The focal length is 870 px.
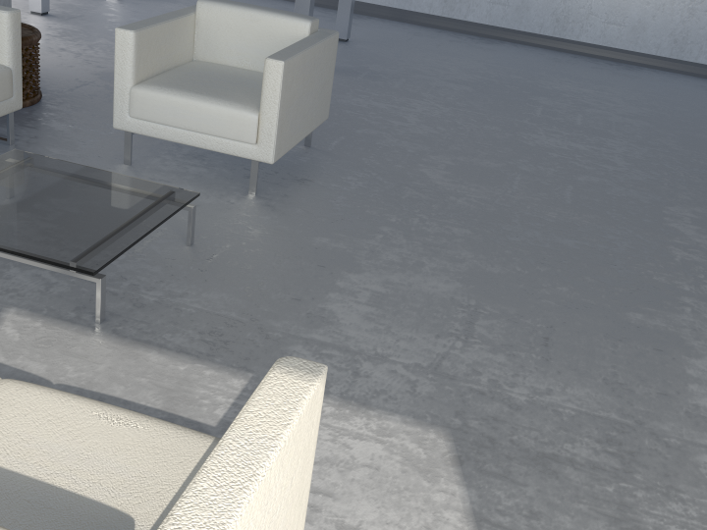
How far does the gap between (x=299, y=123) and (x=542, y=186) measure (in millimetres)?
1283

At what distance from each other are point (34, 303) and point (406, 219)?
1608mm

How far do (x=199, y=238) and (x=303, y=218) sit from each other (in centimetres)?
49

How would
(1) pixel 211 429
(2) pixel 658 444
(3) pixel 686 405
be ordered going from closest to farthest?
(1) pixel 211 429 < (2) pixel 658 444 < (3) pixel 686 405

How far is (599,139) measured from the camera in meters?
5.22

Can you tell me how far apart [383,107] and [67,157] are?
6.83 feet

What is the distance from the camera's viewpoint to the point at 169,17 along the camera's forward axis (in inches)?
153

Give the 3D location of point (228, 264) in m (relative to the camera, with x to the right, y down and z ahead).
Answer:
(-0.45, 0.00, 3.09)

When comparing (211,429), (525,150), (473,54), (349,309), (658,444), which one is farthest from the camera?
(473,54)

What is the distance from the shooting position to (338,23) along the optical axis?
6.73 metres

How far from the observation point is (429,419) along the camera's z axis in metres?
2.42

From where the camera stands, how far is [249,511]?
3.94 feet

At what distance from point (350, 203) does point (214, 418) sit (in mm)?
1658

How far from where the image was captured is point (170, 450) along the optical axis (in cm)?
157

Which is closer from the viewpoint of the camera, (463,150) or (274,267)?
(274,267)

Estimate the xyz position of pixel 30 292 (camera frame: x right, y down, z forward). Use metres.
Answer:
(-1.02, 0.09, 2.73)

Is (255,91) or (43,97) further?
(43,97)

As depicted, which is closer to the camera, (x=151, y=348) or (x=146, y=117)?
(x=151, y=348)

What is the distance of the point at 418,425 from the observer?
2392 millimetres

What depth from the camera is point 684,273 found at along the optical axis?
3.58 meters

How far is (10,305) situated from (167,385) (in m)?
0.63

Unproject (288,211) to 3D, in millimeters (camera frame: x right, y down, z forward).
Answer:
(-271, -222, 3596)

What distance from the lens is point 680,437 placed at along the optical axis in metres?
2.52
